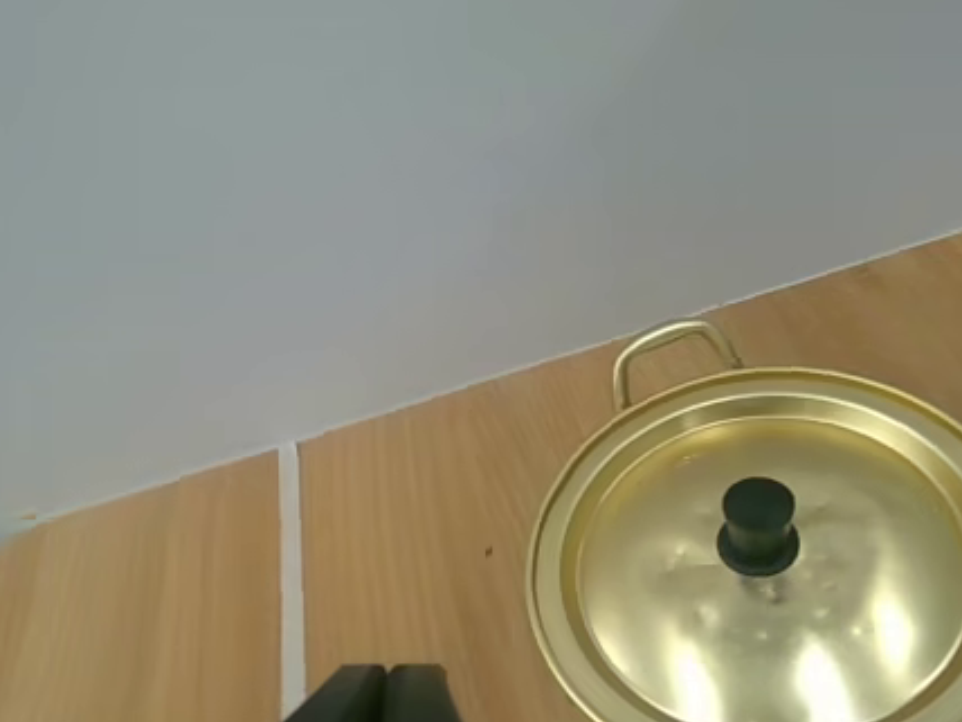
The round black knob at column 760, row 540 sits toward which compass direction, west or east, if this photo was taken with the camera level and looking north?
East.
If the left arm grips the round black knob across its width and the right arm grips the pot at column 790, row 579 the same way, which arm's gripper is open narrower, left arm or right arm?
Left arm.
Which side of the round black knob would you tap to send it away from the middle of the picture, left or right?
Left.
